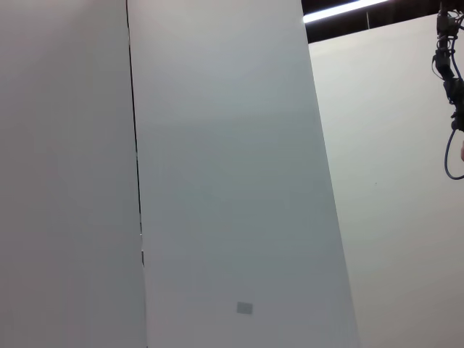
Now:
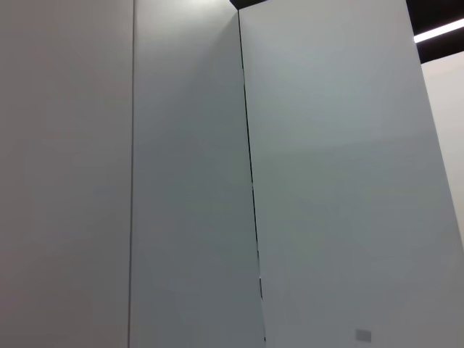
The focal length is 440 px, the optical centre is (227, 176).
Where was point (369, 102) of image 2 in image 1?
[258, 75]
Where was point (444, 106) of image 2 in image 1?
[322, 87]
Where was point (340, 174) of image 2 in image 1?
[228, 147]
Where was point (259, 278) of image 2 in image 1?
[142, 251]
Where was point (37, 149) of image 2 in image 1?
out of view
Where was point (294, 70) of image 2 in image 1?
[184, 35]
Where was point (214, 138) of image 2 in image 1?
[94, 101]
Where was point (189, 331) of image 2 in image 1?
[58, 317]
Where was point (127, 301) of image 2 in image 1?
out of view
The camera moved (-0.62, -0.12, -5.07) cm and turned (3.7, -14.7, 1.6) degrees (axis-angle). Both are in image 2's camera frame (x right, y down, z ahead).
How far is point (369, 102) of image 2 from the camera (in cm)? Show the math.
Same point in image 1: (258, 75)
Lens distortion: small
Corrected for the turn = (258, 75) rotated by (-3.7, 14.7, -1.6) degrees = (372, 98)
Parallax in y = 98 - 102 = -4 px, too small to triangulate
Depth ≈ 96.0 cm
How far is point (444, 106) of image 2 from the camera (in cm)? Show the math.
Same point in image 1: (322, 87)
Lens distortion: small
Corrected for the turn = (322, 87) rotated by (-3.7, 14.7, -1.6) degrees = (446, 105)
Parallax in x = 446 - 444 = 2 px, too small to triangulate
Depth ≈ 264.2 cm
